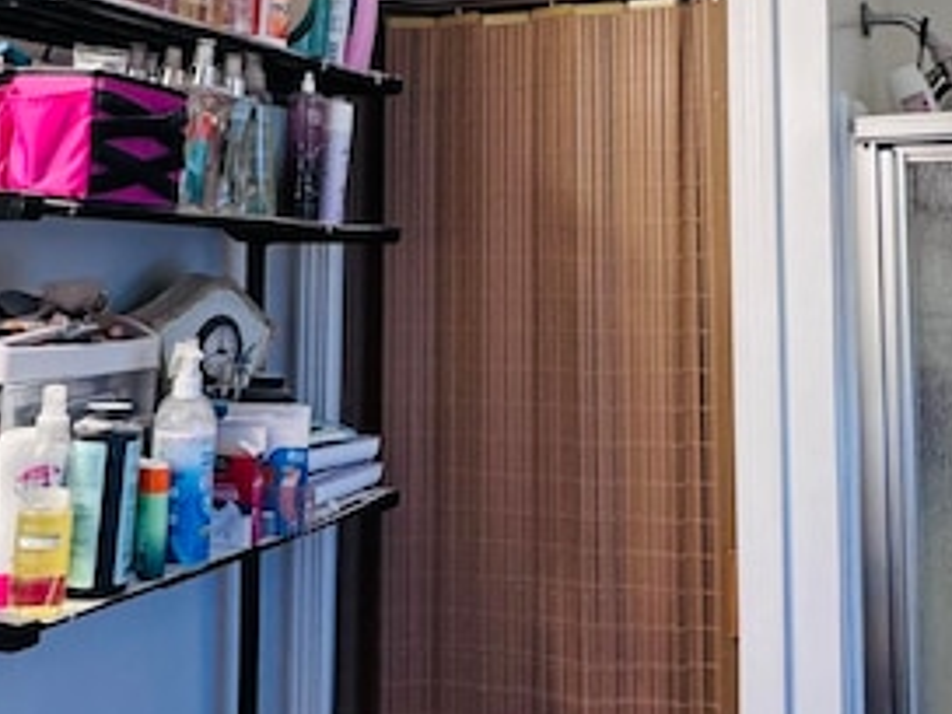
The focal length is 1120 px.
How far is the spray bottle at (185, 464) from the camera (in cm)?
110.9
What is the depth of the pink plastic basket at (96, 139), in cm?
101.2
